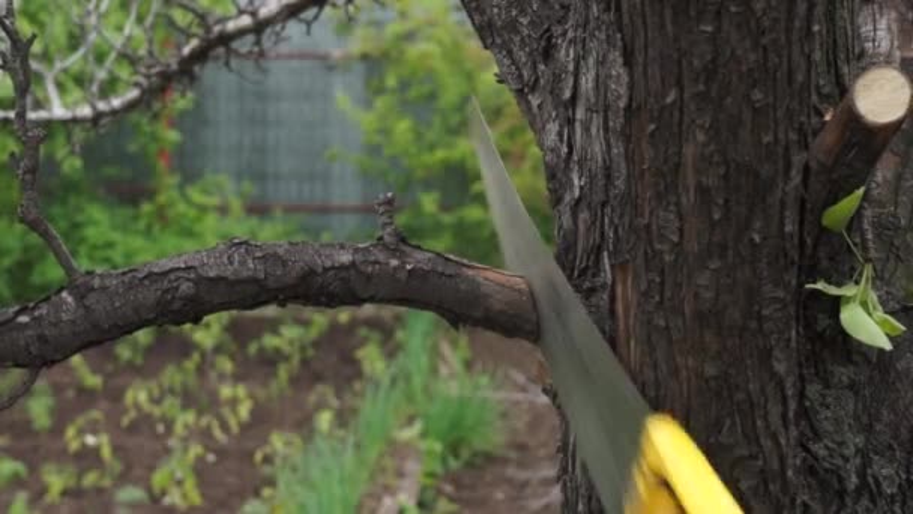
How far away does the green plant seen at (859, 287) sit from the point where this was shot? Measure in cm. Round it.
about 107 centimeters

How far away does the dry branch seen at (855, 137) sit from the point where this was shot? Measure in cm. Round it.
about 102 centimeters

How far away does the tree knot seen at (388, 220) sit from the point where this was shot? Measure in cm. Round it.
about 115 centimeters

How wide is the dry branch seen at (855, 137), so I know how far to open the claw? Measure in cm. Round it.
about 3 centimeters

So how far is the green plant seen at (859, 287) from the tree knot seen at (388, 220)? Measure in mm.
about 277 millimeters

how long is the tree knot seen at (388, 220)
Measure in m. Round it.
about 0.03 meters

